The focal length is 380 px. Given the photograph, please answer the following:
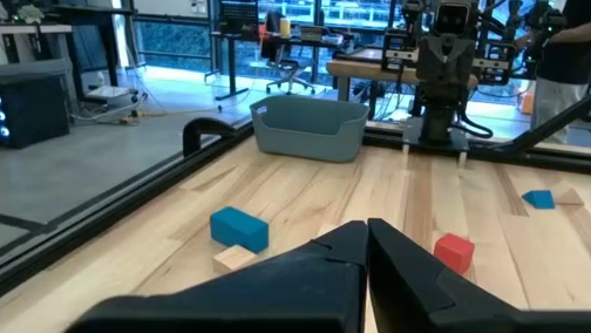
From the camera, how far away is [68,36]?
11.755 ft

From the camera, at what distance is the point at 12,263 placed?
36.1 centimetres

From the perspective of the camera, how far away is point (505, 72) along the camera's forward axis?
0.541 meters

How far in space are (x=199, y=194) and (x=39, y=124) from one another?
3158 millimetres

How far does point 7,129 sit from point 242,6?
2431mm

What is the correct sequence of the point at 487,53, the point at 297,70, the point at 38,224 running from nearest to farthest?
the point at 487,53 → the point at 38,224 → the point at 297,70

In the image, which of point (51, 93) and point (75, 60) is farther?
point (75, 60)

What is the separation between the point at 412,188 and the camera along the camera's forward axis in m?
0.571

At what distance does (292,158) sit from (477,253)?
35.3 centimetres

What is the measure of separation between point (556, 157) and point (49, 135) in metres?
3.499

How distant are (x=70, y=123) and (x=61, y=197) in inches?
60.55

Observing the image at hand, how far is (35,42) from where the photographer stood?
354.3 centimetres

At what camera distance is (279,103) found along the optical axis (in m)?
0.773

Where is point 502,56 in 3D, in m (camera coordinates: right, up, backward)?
(0.311, 0.165, -0.544)

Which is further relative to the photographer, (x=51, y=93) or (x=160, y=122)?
(x=160, y=122)

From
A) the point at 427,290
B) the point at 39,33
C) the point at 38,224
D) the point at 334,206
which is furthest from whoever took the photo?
the point at 39,33

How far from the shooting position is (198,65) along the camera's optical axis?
4911mm

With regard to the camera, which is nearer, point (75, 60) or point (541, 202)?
point (541, 202)

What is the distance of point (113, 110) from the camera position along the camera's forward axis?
149.91 inches

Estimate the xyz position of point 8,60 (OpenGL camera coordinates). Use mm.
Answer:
(-2429, 902, -3439)

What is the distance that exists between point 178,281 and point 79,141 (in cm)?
327.5

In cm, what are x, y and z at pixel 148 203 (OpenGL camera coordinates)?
(-18.7, -4.8, -50.4)

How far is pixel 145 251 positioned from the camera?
40.6 centimetres
